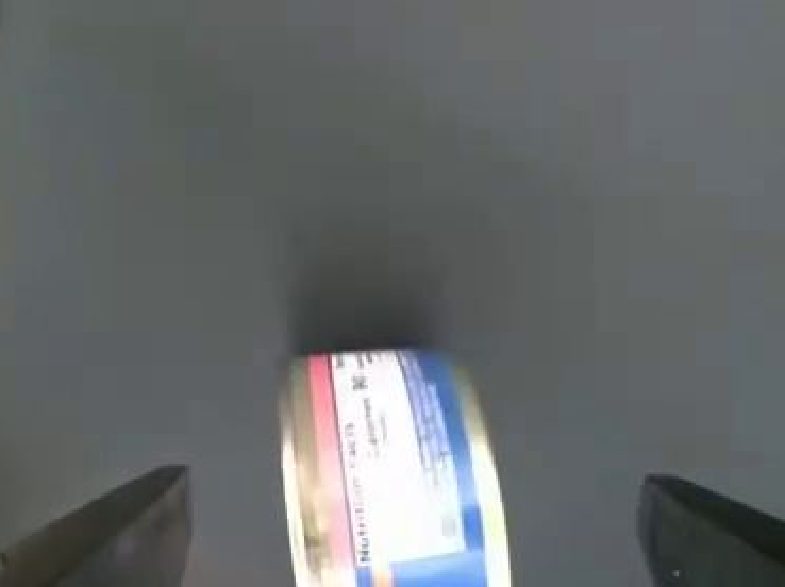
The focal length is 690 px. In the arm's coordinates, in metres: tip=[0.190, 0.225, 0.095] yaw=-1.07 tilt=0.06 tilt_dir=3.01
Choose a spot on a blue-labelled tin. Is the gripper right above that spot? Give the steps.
Blue-labelled tin: at (394, 522)
Where the gripper would land: (411, 363)
Error right in the image ~ -0.004 m
Error up in the image ~ -0.022 m
Image right, in the arm's axes = (cos(yaw), sin(yaw)) = (cos(-1.07), sin(-1.07)) = (0.480, -0.877)
Image up, in the arm's axes = (-sin(yaw), cos(yaw)) = (0.877, 0.480)
Move = error right * image right + error up * image up = -0.004 * (0.480, -0.877) + (-0.022) * (0.877, 0.480) = (-0.021, -0.007) m
New position = tip + move = (0.190, 0.225) + (-0.021, -0.007) = (0.169, 0.218) m
Length of the move = sqrt((-0.021)**2 + (-0.007)**2) = 0.022 m
Lined up (within 0.02 m)? 0.022 >= 0.02, so no
